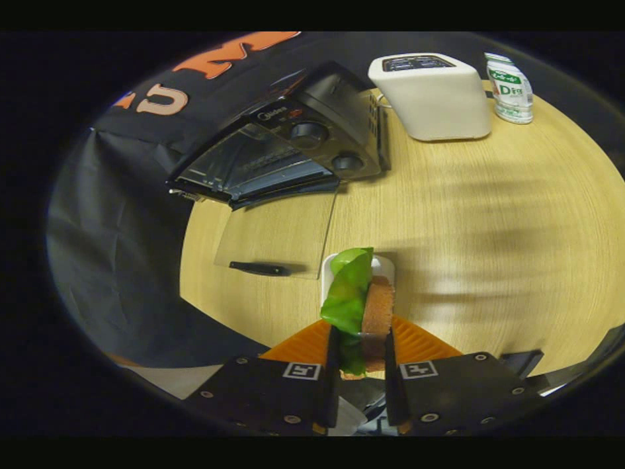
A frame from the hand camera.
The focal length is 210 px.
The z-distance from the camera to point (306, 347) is 9.6 cm.
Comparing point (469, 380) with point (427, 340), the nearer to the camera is point (469, 380).
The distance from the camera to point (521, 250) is 14.1 cm.
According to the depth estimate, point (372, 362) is 10.4 cm from the camera.
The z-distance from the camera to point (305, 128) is 18.4 cm.
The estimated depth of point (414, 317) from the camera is 20.1 cm.
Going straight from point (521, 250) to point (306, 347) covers 23.1 cm.
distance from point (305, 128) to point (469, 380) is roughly 23.8 cm
